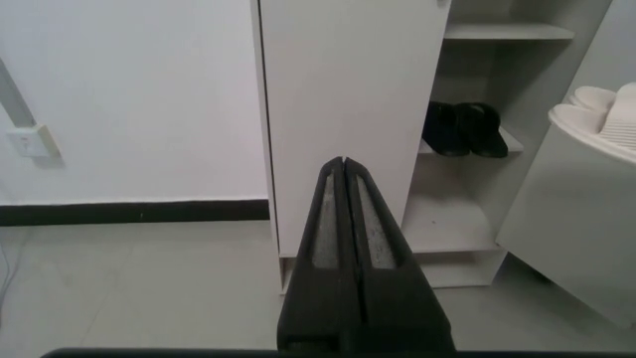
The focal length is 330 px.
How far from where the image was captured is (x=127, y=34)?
714 millimetres

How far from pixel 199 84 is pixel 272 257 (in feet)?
1.615

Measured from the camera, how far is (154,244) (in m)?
0.931

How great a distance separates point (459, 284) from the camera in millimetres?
852

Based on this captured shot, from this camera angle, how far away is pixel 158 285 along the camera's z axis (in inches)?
32.98

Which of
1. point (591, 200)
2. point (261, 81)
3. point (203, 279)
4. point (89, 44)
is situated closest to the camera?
point (261, 81)

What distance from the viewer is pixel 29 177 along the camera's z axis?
894 millimetres

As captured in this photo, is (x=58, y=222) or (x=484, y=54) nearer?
(x=484, y=54)

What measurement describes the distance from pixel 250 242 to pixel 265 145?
0.473 meters

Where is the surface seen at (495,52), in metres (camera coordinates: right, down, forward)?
(0.447, -0.327, 0.791)

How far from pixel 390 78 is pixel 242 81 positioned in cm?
41.1

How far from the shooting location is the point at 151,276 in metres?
0.856

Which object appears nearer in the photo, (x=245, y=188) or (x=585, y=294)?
(x=585, y=294)

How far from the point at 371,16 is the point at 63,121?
2.653ft

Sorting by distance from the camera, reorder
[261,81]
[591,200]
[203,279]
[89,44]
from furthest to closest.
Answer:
[203,279]
[89,44]
[591,200]
[261,81]

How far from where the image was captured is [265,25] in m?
0.447

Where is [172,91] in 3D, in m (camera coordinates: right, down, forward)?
(-0.350, -0.225, 0.789)

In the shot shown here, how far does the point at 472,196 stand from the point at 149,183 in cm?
91.8

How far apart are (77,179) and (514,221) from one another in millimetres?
1142

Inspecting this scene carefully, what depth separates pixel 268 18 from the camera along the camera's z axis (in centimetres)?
44.3

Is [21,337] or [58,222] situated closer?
[21,337]

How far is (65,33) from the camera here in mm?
706

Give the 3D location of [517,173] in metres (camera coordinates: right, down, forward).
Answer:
(0.451, -0.023, 0.713)
